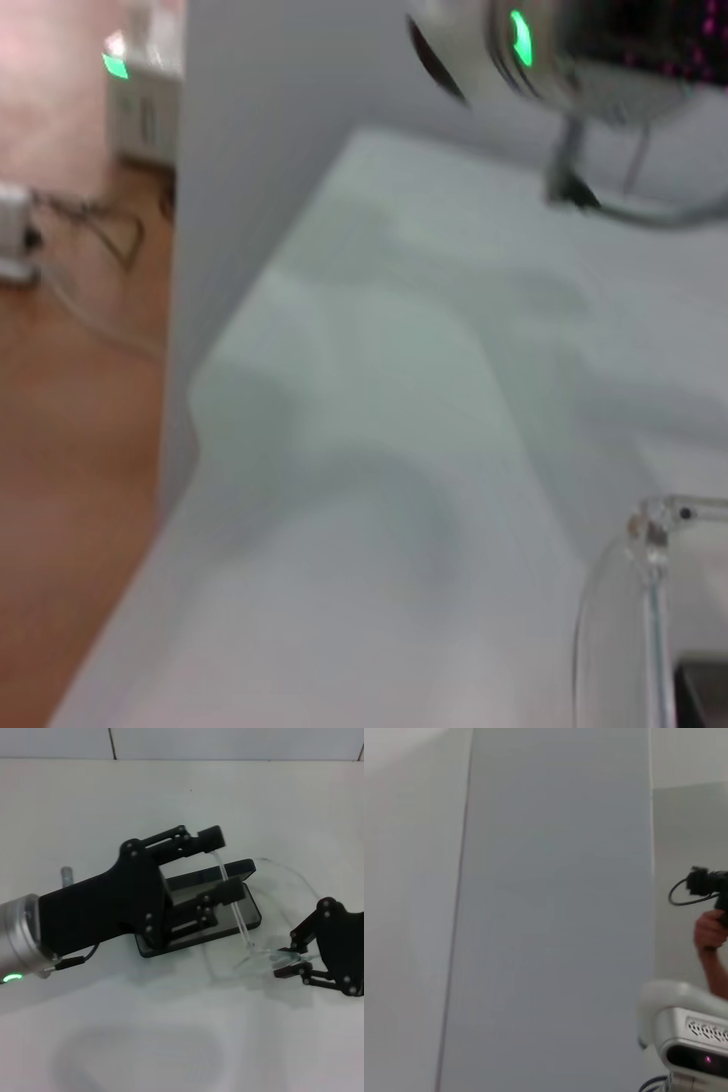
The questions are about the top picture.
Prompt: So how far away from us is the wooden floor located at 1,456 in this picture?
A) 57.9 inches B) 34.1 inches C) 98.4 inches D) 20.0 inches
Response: A

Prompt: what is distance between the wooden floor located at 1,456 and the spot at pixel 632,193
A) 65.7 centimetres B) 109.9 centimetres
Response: B

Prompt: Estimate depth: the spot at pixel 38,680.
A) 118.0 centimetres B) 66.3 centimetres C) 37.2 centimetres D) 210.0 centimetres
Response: A

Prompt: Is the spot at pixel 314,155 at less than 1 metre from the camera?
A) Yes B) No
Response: A

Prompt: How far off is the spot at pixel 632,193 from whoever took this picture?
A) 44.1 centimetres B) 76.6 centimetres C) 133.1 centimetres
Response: B

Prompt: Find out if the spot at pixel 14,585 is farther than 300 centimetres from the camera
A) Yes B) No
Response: B

